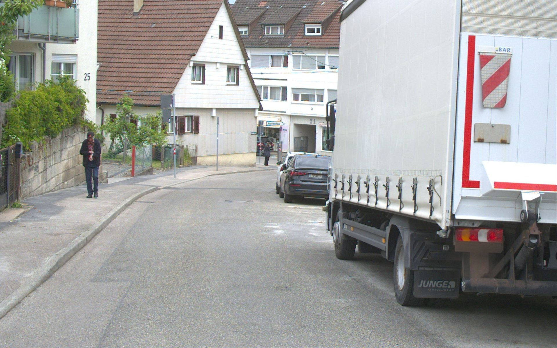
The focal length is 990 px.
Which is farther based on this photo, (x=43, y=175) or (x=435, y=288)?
(x=43, y=175)

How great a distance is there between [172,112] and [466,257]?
45.8m

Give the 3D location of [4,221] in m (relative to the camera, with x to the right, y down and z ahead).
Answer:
(-4.76, 0.90, 17.38)

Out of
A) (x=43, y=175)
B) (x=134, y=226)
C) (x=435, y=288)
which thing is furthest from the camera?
(x=43, y=175)

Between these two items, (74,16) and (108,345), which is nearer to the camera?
(108,345)

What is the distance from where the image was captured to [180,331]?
853cm

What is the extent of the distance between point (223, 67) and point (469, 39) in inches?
2053

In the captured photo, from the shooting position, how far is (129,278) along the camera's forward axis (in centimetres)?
1191

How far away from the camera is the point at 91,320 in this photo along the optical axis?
8948 mm

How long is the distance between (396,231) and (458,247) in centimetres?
102

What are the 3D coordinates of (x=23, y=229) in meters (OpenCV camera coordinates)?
(-4.10, 0.96, 16.12)

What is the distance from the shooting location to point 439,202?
26.5 feet

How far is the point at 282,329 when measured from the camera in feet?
28.9

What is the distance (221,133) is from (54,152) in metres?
34.6

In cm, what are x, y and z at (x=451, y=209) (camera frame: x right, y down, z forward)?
(137, 30, 777)

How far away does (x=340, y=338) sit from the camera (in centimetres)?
825

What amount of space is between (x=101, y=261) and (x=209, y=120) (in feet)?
150

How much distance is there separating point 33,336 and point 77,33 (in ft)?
74.2

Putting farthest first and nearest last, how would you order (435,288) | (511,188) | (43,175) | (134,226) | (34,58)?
(34,58)
(43,175)
(134,226)
(435,288)
(511,188)

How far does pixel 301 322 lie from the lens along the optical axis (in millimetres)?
8908

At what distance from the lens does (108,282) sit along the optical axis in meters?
11.6

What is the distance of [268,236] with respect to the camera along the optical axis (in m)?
17.5

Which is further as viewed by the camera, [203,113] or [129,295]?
[203,113]
